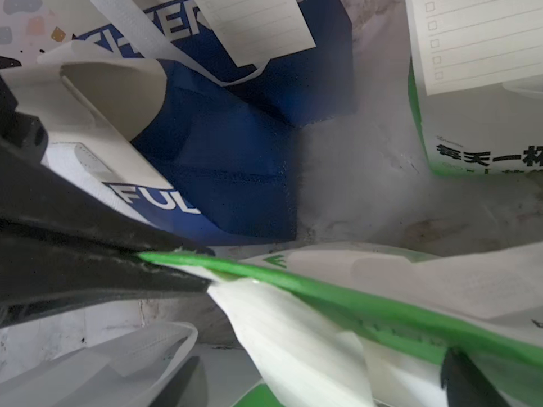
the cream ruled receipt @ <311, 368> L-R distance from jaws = left by 6 mm
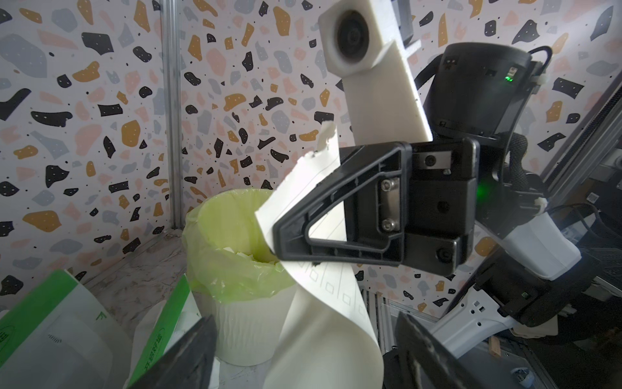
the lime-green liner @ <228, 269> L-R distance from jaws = left by 119 mm
